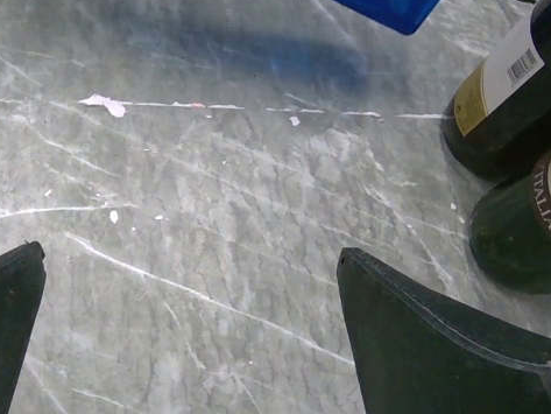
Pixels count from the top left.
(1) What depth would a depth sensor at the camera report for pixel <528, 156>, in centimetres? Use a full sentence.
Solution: Along the camera's viewing axis, pixel <528, 156> is 33.8 cm out.
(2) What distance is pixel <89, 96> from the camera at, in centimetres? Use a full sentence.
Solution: Pixel <89, 96> appears at a camera distance of 34.2 cm.
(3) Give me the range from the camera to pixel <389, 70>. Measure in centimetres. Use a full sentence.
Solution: By my estimate, pixel <389, 70> is 39.2 cm from the camera.
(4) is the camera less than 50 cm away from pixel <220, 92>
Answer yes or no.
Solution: Yes.
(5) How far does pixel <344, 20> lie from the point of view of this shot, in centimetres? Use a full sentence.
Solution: The estimated depth of pixel <344, 20> from the camera is 40.2 cm.
